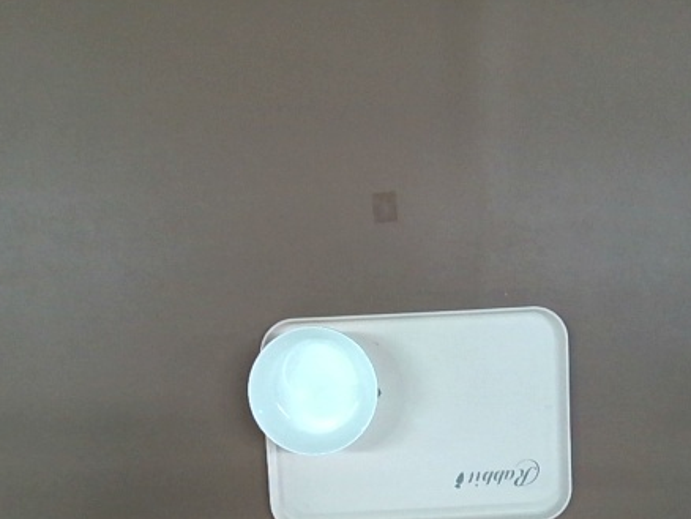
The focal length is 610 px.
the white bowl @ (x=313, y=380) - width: 4.7 in
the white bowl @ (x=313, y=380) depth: 23.6 in
